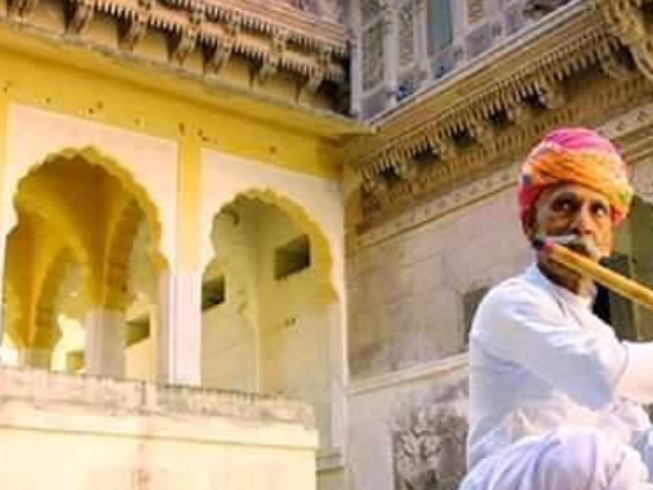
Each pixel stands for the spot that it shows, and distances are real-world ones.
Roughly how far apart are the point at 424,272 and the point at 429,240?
1.28 ft

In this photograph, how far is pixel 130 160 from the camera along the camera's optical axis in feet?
38.3

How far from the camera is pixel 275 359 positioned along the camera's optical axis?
1401cm

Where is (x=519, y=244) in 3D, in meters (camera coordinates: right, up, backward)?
(2.08, 0.01, -10.92)

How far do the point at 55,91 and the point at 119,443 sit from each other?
574 centimetres

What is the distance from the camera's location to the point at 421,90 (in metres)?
11.9

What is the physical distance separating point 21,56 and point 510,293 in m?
9.94

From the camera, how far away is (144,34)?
11.9 meters

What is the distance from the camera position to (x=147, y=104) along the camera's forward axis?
12.0m

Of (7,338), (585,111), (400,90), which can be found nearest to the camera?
(585,111)

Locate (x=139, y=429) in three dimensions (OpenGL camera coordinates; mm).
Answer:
(-1260, -1245, -6869)

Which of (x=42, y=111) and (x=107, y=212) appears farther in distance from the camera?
(x=107, y=212)

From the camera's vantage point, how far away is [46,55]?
36.6ft

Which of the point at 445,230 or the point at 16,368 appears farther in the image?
the point at 445,230

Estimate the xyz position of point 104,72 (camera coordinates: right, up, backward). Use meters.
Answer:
(-2.48, 1.92, -11.59)

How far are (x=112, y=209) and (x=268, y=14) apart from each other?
3.68 meters

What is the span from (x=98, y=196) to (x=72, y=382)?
8.01 meters

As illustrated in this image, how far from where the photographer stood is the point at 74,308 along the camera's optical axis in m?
17.3

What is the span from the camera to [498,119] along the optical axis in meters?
11.4

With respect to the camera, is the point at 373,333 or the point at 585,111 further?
the point at 373,333

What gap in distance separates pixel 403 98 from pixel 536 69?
206 cm

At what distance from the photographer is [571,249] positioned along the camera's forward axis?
2.22 meters

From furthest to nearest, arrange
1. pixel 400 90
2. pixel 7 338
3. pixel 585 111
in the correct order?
1. pixel 7 338
2. pixel 400 90
3. pixel 585 111
